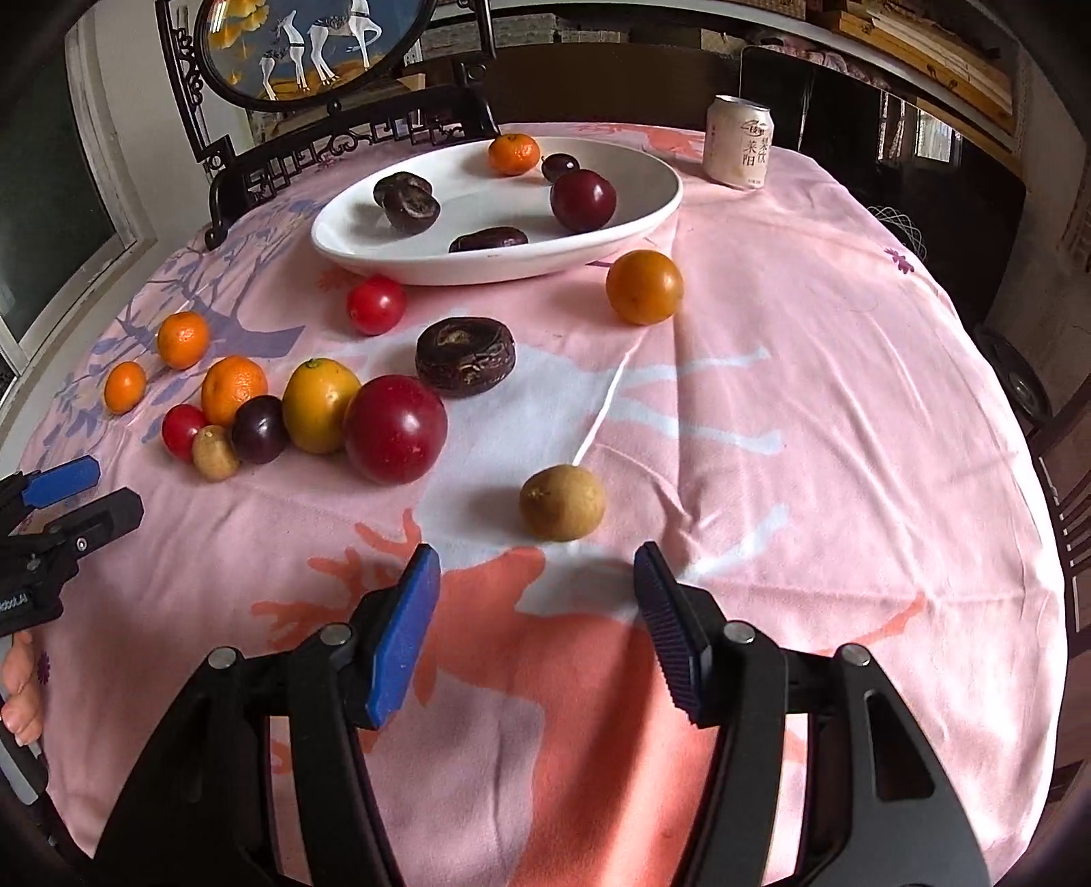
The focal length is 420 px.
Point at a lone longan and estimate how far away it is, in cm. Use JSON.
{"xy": [561, 502], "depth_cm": 12.0}
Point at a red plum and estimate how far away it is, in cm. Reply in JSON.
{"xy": [394, 428], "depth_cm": 13.0}
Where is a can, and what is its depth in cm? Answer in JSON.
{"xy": [738, 142], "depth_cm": 27.3}
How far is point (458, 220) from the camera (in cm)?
26.6
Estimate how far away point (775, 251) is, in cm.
22.9
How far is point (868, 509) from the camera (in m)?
0.124
